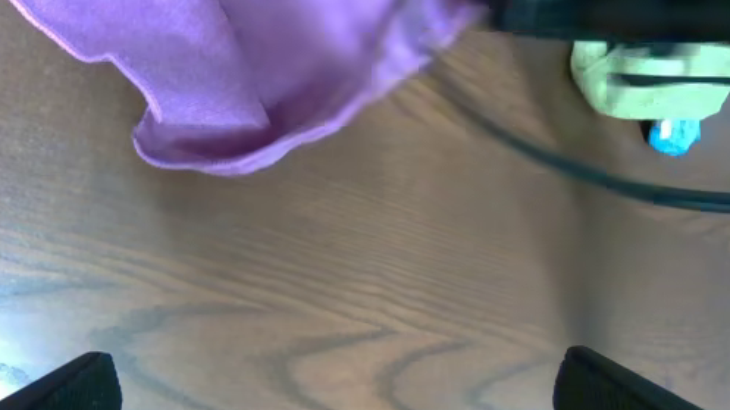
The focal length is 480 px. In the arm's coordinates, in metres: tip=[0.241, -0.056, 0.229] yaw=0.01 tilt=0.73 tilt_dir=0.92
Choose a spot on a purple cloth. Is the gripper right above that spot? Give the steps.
Purple cloth: at (263, 31)
Spot straight below the gripper: (144, 286)
Offset right in the image ≈ 0.069 m
Offset up in the image ≈ 0.179 m
Image right, in the arm's axes = (cos(yaw), sin(yaw)) = (cos(0.01), sin(0.01)) = (1.000, 0.010)
Image up, in the arm's axes = (-sin(yaw), cos(yaw)) = (-0.010, 1.000)
Move = offset right × image right + offset up × image up = 0.069 × (1.000, 0.010) + 0.179 × (-0.010, 1.000) = (0.067, 0.180) m
Goal = tip + move = (0.241, -0.056) + (0.067, 0.180) = (0.308, 0.124) m
Length of the move = √(0.067² + 0.180²) = 0.192 m
Lined up (within 0.02 m)? 0.192 ≥ 0.02, so no
